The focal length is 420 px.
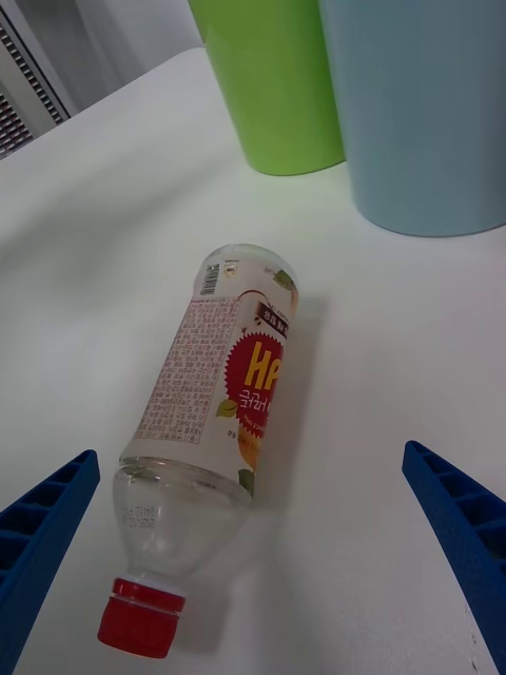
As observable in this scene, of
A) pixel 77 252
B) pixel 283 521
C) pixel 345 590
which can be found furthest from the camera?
pixel 77 252

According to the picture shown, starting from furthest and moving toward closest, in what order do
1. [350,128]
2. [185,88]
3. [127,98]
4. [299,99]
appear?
[127,98], [185,88], [299,99], [350,128]

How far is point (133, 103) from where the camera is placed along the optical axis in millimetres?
718

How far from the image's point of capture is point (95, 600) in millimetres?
220

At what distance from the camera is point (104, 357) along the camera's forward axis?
1.101ft

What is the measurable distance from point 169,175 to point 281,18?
231 millimetres

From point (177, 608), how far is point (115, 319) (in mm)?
246

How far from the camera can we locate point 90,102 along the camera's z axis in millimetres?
2082

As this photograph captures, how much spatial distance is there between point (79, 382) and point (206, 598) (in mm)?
193

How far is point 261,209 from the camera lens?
391mm

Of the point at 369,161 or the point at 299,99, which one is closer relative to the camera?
the point at 369,161

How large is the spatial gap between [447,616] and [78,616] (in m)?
0.182

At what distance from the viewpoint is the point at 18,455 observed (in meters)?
0.301

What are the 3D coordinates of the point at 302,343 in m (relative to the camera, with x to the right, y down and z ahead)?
(0.036, 0.002, 0.280)

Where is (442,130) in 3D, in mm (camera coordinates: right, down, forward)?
(113, -123, 239)

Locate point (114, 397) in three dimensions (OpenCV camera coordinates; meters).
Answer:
(-0.099, 0.042, 0.306)

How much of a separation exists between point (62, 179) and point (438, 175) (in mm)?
536

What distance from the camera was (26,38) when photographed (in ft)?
7.729

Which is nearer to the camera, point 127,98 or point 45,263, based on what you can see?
point 45,263

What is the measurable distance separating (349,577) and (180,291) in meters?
0.247

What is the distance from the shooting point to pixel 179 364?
8.38 inches

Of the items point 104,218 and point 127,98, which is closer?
point 104,218

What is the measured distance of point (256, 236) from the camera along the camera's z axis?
36.8cm
